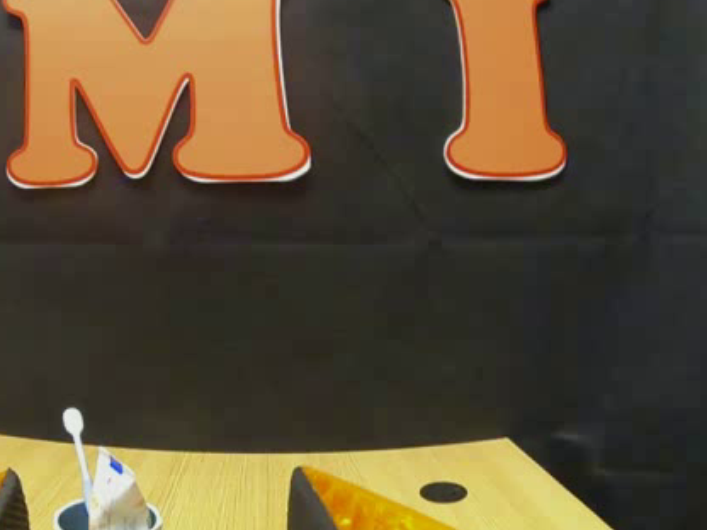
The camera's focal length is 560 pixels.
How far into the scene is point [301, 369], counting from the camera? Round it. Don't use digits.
Sixty-three centimetres.
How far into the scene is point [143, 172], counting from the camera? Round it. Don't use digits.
Fifty-seven centimetres.
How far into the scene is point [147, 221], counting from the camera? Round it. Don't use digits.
Fifty-eight centimetres.
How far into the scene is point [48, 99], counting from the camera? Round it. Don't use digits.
Fifty-three centimetres.
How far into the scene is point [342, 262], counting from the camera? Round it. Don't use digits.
Sixty-one centimetres.
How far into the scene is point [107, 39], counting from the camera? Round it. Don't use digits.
Fifty-three centimetres.
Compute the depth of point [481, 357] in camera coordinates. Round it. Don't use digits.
Sixty-six centimetres.
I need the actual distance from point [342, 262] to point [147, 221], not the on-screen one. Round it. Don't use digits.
Twenty-three centimetres.
